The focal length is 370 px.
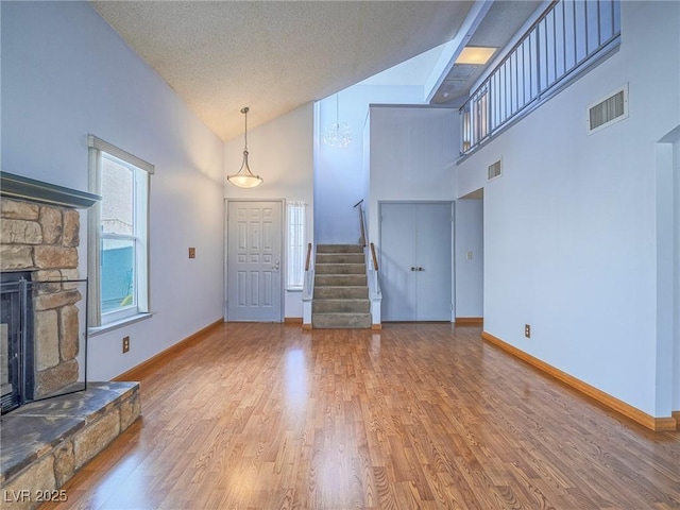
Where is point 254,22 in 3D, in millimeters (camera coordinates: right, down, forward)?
(-831, -2255, 3561)

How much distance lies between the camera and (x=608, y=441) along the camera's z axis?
2188 mm

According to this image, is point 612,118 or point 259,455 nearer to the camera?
point 259,455

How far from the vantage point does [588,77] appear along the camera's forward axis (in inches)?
116

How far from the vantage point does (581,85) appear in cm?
302

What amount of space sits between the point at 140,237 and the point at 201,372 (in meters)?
1.45

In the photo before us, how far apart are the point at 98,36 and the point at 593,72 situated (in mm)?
3893

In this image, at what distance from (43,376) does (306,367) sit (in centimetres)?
212

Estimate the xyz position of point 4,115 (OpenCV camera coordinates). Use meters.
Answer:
(-1.88, -0.78, 2.05)

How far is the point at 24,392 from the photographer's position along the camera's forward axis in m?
2.11

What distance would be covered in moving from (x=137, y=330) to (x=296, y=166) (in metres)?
3.72

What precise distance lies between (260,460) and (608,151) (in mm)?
3181

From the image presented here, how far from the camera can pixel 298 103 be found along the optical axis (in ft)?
19.7

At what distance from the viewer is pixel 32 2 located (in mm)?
2230

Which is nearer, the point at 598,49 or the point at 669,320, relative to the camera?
the point at 669,320

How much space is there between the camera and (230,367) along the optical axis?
12.2 ft

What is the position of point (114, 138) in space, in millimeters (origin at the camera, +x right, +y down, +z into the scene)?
(-1903, -981, 3090)

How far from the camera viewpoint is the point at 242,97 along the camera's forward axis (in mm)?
4984

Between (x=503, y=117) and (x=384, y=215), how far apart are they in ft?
7.40

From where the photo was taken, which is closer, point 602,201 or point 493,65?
point 602,201

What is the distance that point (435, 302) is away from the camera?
20.2ft

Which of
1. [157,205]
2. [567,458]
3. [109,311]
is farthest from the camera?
[157,205]

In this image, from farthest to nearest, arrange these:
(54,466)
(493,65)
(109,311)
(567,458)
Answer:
(493,65) > (109,311) > (567,458) > (54,466)
